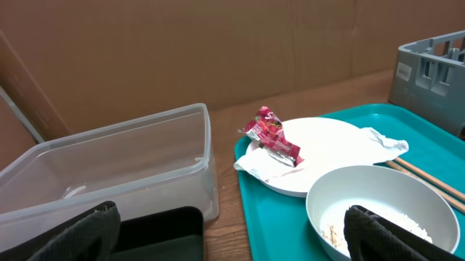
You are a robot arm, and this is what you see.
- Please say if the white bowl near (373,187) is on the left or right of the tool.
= right
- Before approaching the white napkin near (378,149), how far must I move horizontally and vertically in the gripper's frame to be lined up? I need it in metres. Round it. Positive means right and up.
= (+0.19, -0.08)
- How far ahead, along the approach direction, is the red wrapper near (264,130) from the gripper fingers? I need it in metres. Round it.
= 0.28
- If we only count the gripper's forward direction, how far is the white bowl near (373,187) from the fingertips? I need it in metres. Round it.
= 0.13
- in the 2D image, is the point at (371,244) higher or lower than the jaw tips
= lower
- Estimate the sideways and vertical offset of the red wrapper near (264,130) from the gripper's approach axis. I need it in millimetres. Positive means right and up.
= (+50, -95)
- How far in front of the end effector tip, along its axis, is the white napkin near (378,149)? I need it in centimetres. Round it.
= 19
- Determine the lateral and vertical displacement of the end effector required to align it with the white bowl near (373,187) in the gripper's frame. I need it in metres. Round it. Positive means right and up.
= (+0.16, -0.10)
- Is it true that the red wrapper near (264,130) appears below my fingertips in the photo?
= no
